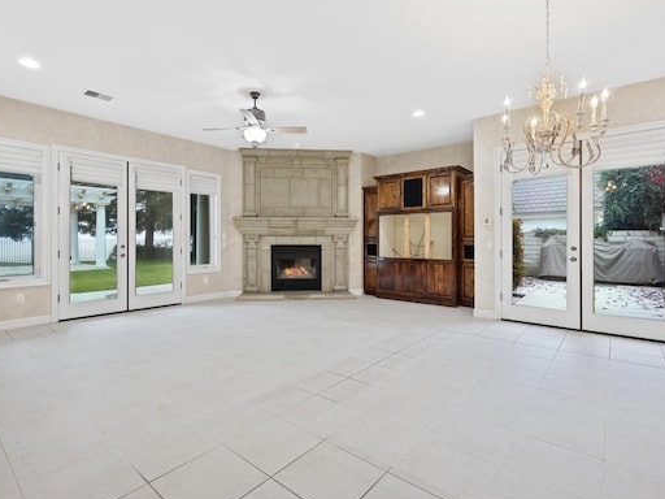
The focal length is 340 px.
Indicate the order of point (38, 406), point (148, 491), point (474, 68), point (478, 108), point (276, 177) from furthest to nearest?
1. point (276, 177)
2. point (478, 108)
3. point (474, 68)
4. point (38, 406)
5. point (148, 491)

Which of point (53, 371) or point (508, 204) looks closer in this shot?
point (53, 371)

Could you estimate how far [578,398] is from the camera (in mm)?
2842

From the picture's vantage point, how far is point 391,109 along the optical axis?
5269mm

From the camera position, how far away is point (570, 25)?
10.5 ft

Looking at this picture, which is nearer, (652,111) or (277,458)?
(277,458)

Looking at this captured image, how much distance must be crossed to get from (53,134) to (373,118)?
4923mm

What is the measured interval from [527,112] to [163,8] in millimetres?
4874

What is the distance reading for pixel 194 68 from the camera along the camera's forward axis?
3.82m

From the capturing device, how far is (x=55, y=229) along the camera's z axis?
497 centimetres

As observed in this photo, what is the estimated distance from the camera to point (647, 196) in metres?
4.48

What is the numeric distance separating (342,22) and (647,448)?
12.5ft

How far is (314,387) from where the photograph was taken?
2.93 meters

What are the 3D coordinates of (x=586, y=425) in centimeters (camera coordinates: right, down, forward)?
(169, 118, 243)

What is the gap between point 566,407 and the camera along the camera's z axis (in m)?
2.68

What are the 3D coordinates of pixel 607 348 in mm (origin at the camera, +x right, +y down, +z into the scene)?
(3124, 1129, 4123)

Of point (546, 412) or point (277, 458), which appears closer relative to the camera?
point (277, 458)

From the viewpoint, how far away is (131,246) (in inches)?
230

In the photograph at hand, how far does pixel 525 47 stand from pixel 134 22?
3.80m

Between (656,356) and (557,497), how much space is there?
3182 mm

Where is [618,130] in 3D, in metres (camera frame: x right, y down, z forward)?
(3.61, -1.52, 4.51)

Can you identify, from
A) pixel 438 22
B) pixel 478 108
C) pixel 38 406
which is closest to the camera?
pixel 38 406

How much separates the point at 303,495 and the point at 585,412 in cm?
216
